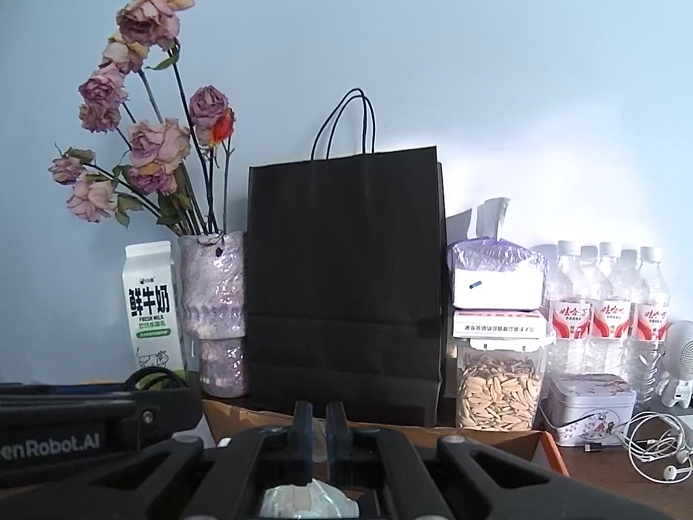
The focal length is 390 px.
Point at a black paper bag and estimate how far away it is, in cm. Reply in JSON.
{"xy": [347, 297], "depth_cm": 46.7}
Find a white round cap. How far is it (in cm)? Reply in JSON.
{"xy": [653, 254], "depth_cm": 36.9}
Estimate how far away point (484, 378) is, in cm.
41.0
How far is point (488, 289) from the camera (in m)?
0.376
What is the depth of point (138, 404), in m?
0.104
